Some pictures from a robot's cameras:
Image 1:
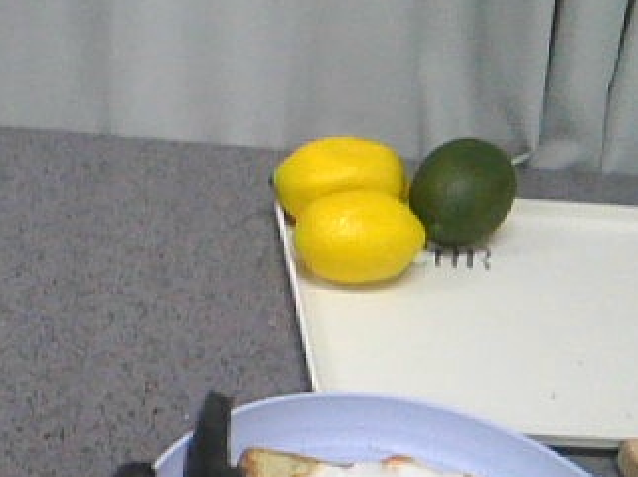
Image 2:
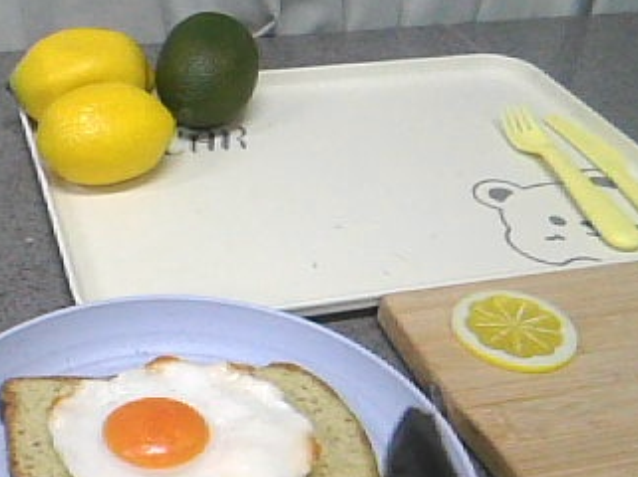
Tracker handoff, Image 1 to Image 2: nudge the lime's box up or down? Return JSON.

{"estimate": "up"}

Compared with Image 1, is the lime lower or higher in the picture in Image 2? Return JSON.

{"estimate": "higher"}

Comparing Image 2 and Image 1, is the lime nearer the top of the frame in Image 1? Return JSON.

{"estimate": "no"}

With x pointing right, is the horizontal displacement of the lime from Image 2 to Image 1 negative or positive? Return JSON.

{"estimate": "positive"}

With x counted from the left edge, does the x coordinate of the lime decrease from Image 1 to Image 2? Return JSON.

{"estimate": "yes"}

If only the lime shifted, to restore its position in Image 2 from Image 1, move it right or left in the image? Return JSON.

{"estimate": "left"}

